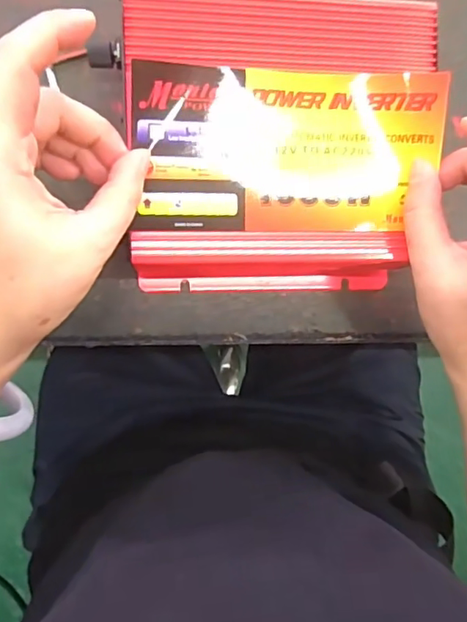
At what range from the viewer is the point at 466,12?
36.4 centimetres

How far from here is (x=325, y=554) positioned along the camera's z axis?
24.7cm

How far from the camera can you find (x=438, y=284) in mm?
276

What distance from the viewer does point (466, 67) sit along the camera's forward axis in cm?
36.6

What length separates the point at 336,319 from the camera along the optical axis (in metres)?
0.365

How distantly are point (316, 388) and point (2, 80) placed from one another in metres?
0.375

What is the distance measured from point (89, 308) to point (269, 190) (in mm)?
143

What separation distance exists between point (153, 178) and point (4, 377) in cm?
12.1

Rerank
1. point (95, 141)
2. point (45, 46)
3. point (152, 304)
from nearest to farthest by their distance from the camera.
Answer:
point (45, 46), point (95, 141), point (152, 304)

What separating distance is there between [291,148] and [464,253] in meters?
0.105

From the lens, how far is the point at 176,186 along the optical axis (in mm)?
278

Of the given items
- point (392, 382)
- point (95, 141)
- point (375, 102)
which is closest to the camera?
point (95, 141)

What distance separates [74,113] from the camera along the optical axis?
0.806 ft

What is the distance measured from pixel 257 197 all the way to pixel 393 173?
0.243ft

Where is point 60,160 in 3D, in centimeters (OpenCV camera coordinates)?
(-8.5, -7.4, 26.7)

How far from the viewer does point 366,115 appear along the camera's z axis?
0.280 metres

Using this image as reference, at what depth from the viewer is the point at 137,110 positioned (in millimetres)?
261

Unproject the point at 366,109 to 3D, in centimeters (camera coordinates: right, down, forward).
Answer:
(7.0, -10.5, 28.0)

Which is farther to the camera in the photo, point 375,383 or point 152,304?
point 375,383

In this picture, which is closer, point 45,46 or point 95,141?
point 45,46

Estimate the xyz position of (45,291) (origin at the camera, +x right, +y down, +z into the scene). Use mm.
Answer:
(-82, -8, 234)

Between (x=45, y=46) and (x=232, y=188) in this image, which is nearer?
(x=45, y=46)

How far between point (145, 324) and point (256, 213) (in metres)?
0.111
